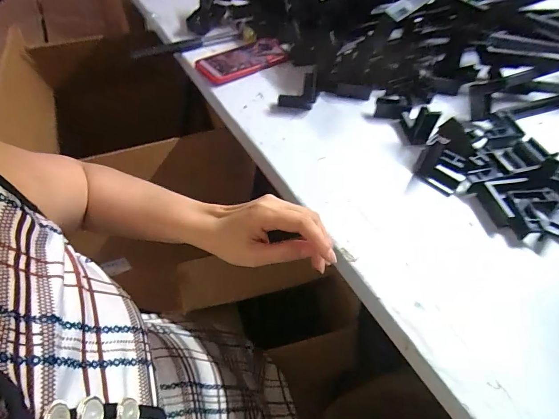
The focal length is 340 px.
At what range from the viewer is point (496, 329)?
13.09 inches

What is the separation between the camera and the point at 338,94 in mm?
573

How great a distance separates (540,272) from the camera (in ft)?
1.234

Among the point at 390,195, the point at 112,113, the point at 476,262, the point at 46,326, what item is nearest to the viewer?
the point at 46,326

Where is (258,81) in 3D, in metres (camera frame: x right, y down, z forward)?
(-0.036, -0.223, 0.590)

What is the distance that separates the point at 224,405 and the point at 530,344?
13.54 inches

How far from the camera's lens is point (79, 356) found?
0.242 meters

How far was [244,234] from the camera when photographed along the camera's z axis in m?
0.315

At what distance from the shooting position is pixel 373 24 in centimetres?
56.0

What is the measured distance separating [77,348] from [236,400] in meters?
0.264

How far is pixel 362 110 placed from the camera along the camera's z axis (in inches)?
21.58

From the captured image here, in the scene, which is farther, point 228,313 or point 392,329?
point 228,313

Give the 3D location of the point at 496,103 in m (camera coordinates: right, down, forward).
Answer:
(0.369, -0.179, 0.573)

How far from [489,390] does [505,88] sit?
1.581ft

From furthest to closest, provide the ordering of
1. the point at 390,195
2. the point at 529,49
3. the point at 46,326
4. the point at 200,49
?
the point at 200,49 > the point at 529,49 > the point at 390,195 > the point at 46,326

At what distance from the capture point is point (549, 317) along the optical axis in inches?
13.62

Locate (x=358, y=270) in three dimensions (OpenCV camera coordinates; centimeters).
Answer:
(8.6, 6.6, 36.4)

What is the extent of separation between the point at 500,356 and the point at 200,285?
1.964ft

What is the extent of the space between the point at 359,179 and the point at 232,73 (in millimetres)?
301

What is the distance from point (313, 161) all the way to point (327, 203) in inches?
3.05

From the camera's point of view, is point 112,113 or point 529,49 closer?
point 529,49

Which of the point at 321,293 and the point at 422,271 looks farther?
the point at 321,293

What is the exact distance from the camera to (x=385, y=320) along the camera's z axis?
0.344 meters
